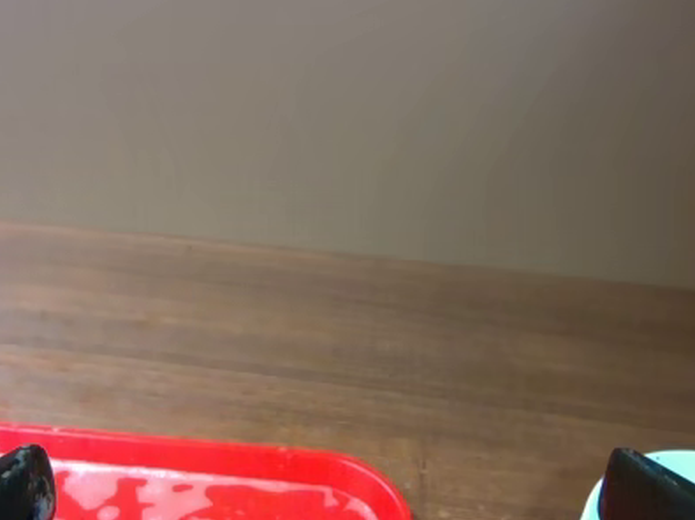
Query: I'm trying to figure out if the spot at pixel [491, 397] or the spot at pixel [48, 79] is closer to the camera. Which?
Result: spot at pixel [491, 397]
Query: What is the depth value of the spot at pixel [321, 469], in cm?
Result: 32.6
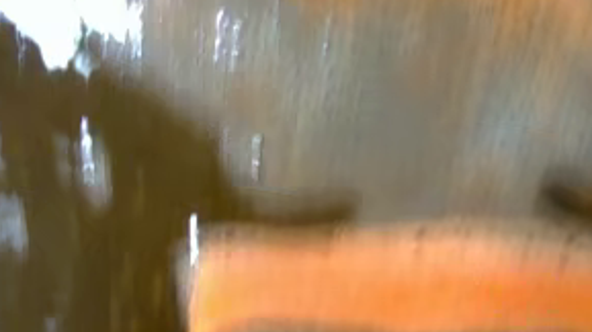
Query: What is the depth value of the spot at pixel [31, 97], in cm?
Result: 8.3
